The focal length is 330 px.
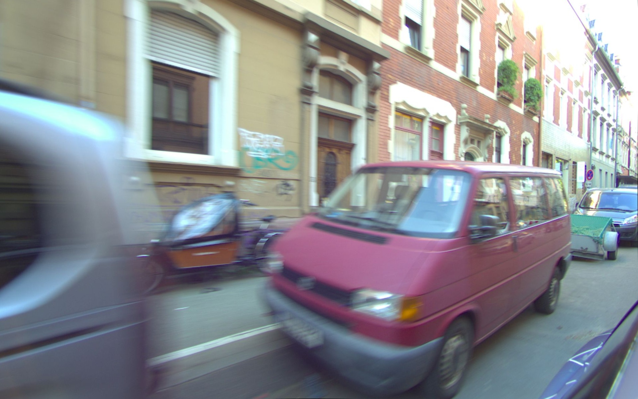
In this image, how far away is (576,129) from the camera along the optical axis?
21414 mm

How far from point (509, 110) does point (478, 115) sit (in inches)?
155

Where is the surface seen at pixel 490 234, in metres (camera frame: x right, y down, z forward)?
(2.11, 0.44, 3.94)

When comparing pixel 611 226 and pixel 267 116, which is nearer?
pixel 267 116

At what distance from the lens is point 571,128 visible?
65.7ft

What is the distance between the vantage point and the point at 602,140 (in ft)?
86.6

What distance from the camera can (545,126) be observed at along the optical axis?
16.1 meters

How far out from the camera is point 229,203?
15.9ft

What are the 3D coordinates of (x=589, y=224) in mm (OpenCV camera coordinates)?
(7317, 739, 8780)

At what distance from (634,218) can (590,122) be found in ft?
54.9

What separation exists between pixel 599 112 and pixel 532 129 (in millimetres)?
15673

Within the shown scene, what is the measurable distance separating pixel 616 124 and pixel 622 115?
369 cm

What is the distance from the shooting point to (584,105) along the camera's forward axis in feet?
72.6

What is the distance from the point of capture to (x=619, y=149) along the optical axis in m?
31.7

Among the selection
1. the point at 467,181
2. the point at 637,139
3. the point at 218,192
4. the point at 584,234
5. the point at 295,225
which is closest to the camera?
the point at 467,181

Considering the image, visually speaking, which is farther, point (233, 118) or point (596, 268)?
point (596, 268)

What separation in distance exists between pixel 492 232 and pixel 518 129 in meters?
12.8

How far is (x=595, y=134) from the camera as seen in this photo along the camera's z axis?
2467 centimetres

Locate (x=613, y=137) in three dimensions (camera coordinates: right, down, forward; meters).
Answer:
(26.56, -4.96, 29.30)

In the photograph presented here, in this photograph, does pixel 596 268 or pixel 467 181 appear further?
pixel 596 268

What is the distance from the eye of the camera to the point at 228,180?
542 centimetres

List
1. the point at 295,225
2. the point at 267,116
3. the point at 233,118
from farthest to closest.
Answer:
the point at 267,116
the point at 233,118
the point at 295,225

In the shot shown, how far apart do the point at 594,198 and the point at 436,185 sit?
12940 millimetres
